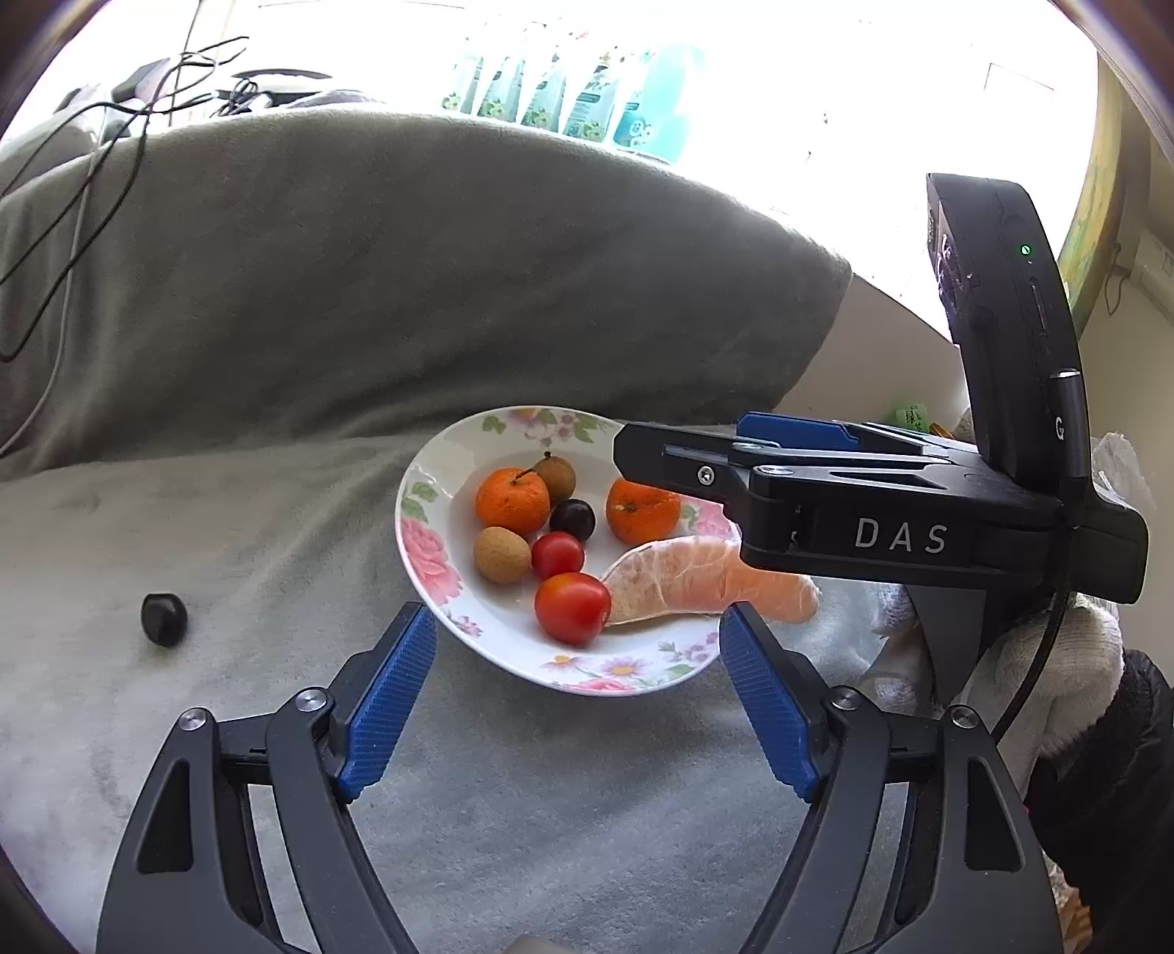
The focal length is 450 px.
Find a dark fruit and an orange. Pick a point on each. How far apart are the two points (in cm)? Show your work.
Dark fruit: at (572, 514), depth ≈ 23.2 cm
Orange: at (511, 498), depth ≈ 21.3 cm
Gap across the image ≈ 3.0 cm
Depth gap = 23.2 - 21.3 = 1.9 cm
Distance = √(gap across the image² + depth gap²) = √(3.0² + 1.9²) = 3.6 cm
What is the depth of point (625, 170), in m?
0.229
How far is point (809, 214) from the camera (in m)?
1.143
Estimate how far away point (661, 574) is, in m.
0.211
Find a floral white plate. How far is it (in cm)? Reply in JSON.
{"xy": [658, 654], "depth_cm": 18.6}
